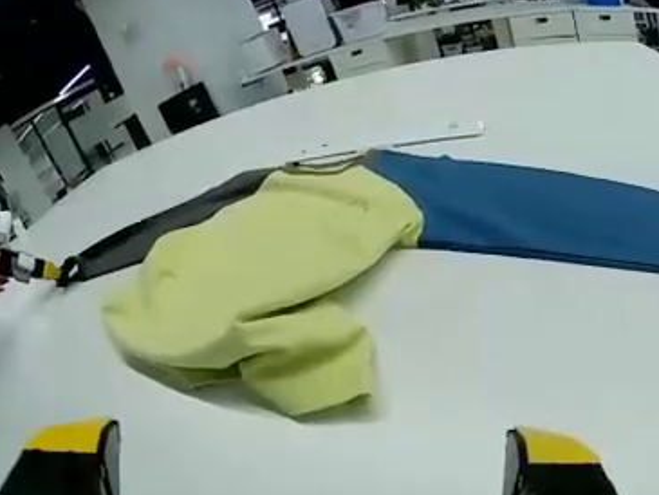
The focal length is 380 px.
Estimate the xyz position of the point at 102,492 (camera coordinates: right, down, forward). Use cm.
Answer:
(-5.3, 5.9, 6.5)

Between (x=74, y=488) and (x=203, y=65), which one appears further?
(x=203, y=65)

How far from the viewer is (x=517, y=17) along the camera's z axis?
167.6 centimetres

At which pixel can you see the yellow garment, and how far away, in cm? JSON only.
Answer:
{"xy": [259, 286], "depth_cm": 31.3}

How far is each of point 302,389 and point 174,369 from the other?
11.2cm

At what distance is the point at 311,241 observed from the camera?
1.150 ft

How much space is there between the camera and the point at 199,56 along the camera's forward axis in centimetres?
245.8

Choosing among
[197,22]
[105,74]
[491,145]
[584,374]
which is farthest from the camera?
[105,74]

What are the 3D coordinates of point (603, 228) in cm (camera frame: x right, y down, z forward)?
(20.6, -1.4, 23.0)

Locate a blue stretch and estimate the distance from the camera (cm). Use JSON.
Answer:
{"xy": [593, 219], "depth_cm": 24.3}

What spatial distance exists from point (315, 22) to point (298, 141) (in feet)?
6.452

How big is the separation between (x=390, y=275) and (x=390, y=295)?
0.023m

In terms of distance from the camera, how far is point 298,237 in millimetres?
363

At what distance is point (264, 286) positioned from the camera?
310 mm

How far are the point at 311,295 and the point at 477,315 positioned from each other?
0.108 meters

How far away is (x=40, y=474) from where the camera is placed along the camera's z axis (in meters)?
0.058

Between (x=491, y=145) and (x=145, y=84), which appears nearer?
(x=491, y=145)

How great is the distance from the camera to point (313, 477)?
0.167 meters

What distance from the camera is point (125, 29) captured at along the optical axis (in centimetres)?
243.2
